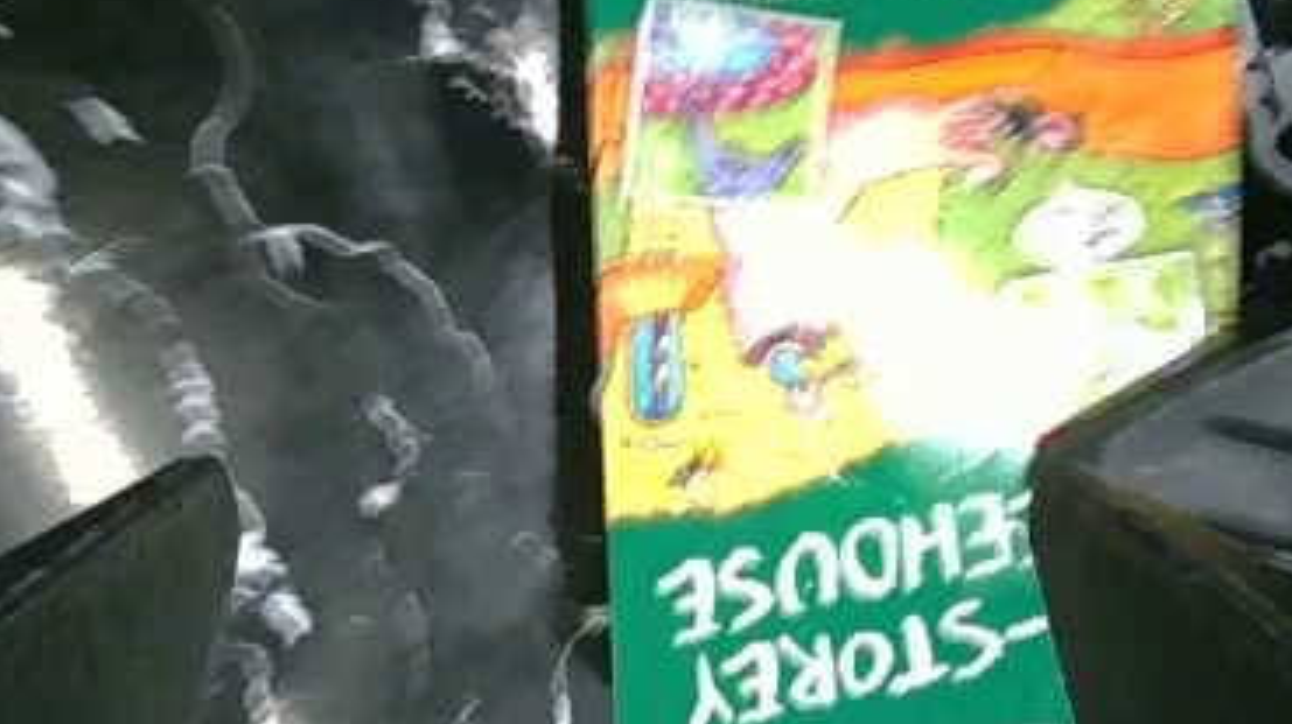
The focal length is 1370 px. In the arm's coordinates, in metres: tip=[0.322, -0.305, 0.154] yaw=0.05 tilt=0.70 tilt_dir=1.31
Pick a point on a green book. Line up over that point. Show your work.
Green book: at (919, 1)
Where the gripper would land: (479, 273)
Offset right in the picture: about 0.085 m
Offset up in the picture: about 0.058 m
Picture right, in the arm's axes = (cos(yaw), sin(yaw)) = (cos(0.05), sin(0.05)) = (0.999, 0.050)
Picture up, in the arm's axes = (-sin(yaw), cos(yaw)) = (-0.050, 0.999)
Move = offset right * picture right + offset up * picture up = 0.085 * (0.999, 0.050) + 0.058 * (-0.050, 0.999) = (0.082, 0.062) m
Goal = tip + move = (0.322, -0.305) + (0.082, 0.062) = (0.404, -0.243) m
Length of the move = sqrt(0.082^2 + 0.062^2) = 0.103 m
Lined up to begin with (within 0.02 m)? 0.103 >= 0.02, so no
